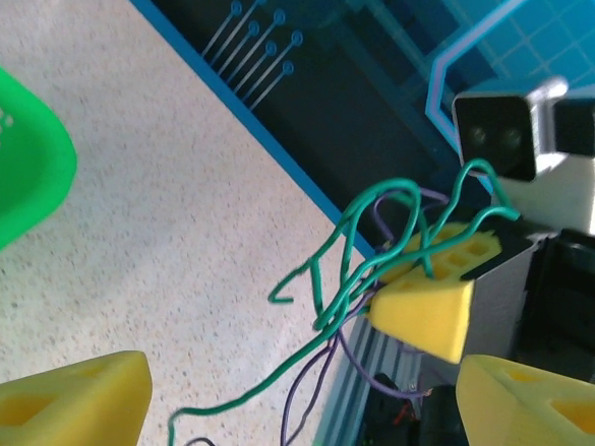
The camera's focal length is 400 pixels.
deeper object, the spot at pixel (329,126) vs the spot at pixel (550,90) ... The spot at pixel (329,126).
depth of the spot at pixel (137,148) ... 44 cm.
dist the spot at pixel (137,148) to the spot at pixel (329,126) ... 29 cm.
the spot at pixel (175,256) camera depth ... 40 cm.
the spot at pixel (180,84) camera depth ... 54 cm.
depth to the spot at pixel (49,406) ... 7 cm.
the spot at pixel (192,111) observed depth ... 53 cm.
